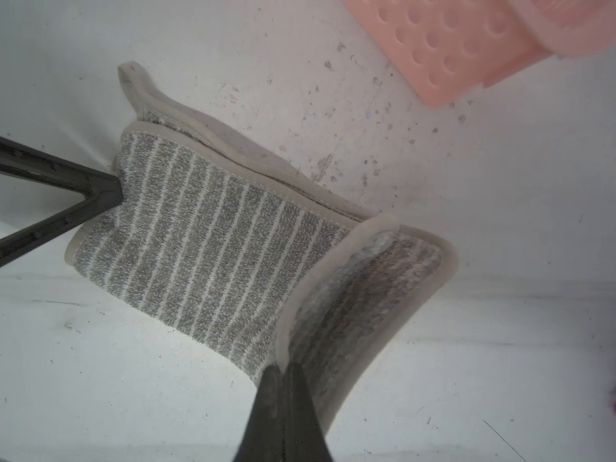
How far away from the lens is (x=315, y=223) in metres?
0.17

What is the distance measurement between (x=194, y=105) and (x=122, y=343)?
161 millimetres

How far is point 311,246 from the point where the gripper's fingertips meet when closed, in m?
0.09

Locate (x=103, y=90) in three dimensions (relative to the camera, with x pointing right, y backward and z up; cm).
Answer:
(-13.5, -15.8, 8.6)

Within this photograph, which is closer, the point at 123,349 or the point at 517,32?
the point at 517,32

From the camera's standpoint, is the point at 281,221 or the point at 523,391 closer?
the point at 281,221

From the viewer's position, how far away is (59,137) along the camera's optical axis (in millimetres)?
157

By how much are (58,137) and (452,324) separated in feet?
0.96

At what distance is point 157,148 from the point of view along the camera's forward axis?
0.503 ft

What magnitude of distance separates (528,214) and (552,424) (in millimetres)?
140

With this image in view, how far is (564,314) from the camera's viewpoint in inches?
7.69

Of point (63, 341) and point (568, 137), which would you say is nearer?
point (63, 341)

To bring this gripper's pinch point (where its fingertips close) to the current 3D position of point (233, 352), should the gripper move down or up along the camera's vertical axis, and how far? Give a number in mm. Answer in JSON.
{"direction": "down", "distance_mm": 26}

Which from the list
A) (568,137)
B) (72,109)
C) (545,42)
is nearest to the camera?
(545,42)

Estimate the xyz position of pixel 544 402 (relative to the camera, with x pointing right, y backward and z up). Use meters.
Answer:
(0.166, -0.198, -0.113)

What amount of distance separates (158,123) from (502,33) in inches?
6.92

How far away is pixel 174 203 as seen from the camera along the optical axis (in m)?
0.16

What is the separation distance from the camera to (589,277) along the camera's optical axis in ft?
0.64

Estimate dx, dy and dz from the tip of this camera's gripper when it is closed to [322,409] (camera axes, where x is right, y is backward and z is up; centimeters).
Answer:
(1.4, -0.9, -1.6)

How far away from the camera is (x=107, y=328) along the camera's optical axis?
16.8cm

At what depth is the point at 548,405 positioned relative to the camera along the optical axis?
19.9 cm

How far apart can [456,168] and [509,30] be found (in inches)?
3.49

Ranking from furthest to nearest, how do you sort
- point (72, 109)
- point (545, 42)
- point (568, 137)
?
point (568, 137)
point (72, 109)
point (545, 42)

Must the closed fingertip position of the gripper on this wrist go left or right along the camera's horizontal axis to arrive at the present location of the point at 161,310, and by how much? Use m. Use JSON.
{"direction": "left", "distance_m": 0.090}

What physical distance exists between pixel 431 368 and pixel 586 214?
143 mm

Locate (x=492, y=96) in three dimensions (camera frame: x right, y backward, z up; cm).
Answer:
(12.0, -18.2, 8.2)

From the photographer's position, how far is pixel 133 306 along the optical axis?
0.531ft
